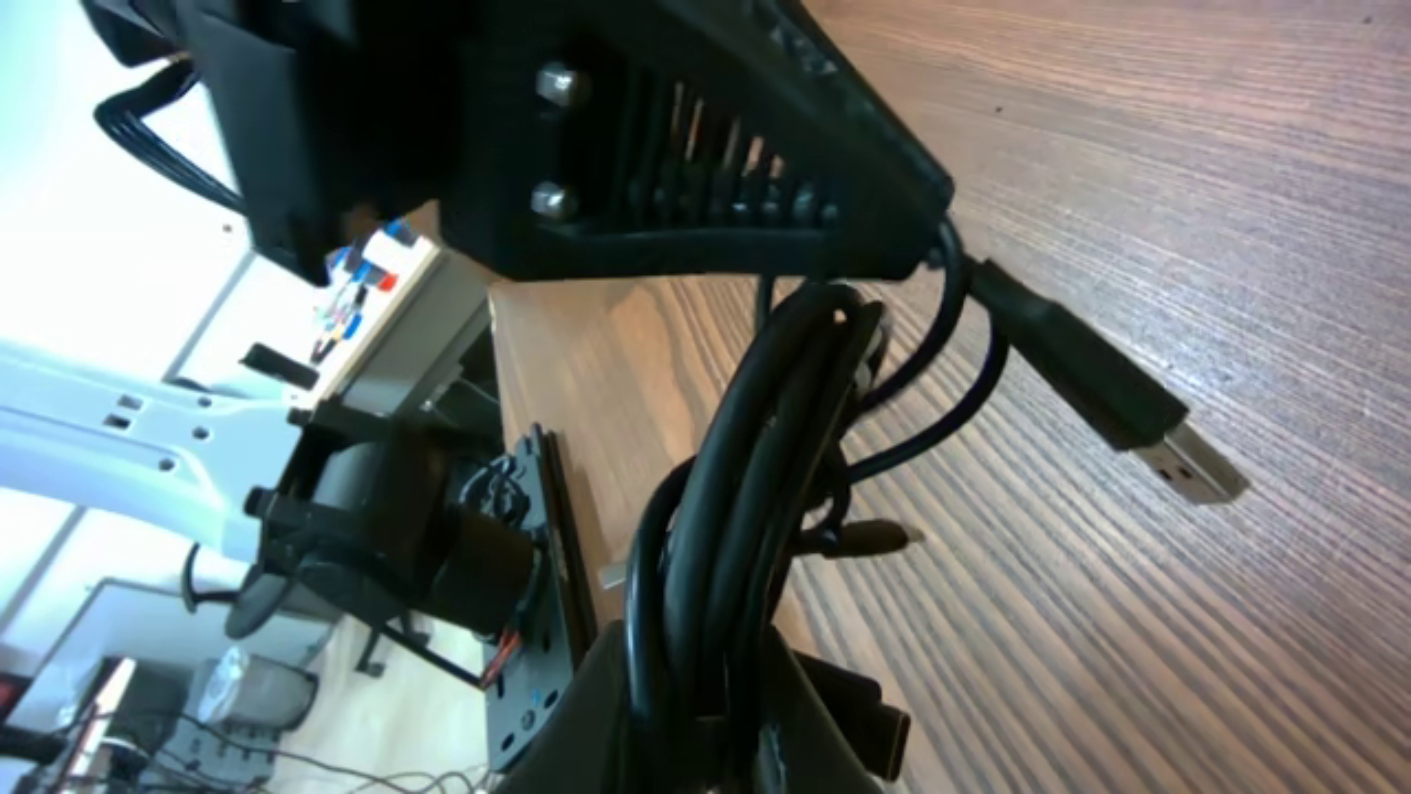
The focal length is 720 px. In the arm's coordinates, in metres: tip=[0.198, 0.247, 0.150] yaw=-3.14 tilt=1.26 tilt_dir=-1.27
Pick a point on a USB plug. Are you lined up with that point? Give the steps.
USB plug: pixel (1114, 409)
Where the gripper would land if it went straight down: below the image
Gap right in the image ≈ 0.054 m
Gap up in the image ≈ 0.032 m
Image right, in the arm's axes = (cos(yaw), sin(yaw)) = (cos(-3.14), sin(-3.14)) = (-1.000, -0.002)
Image up, in the arm's axes = (-sin(yaw), cos(yaw)) = (0.002, -1.000)
Move = gap right · image right + gap up · image up = 0.054 · (-1.000, -0.002) + 0.032 · (0.002, -1.000) = (-0.054, -0.032) m
Target = tip + move = (0.198, 0.247) + (-0.054, -0.032) = (0.144, 0.215) m
Distance to move = √((-0.054)² + (-0.032)²) = 0.063 m
Lined up (within 0.02 m)? 0.063 ≥ 0.02, so no
